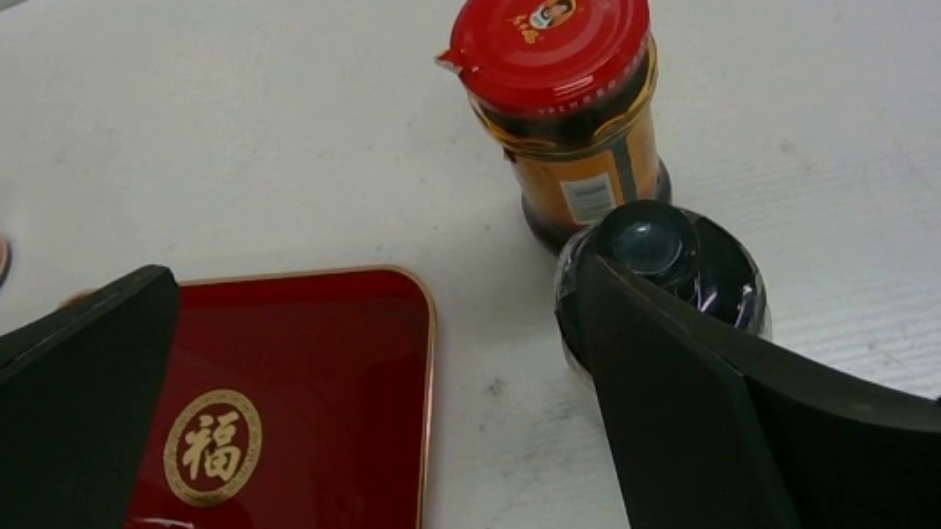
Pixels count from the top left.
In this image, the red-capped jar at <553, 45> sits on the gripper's right.
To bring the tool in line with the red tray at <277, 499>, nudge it left.
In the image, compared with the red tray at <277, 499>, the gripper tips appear higher.
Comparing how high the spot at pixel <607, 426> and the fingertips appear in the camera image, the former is lower.
